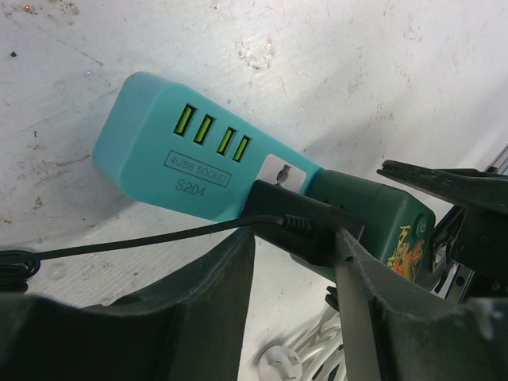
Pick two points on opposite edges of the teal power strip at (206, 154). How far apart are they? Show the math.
Actual size ≈ 4.8 cm
Opposite edges: (177, 210), (230, 112)
Size in pixels = √((230 − 177)² + (210 − 112)²) = 111 px
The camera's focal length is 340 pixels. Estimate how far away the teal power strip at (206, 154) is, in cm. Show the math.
Distance = focal length × actual size / size in pixels = 340 × 4.8 / 111 = 14.7 cm
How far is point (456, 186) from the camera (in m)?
0.172
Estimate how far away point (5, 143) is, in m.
0.123
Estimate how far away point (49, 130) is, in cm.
13.0
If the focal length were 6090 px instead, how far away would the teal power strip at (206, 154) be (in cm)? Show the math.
Distance = focal length × actual size / size in pixels = 6090 × 4.8 / 111 = 263.4 cm
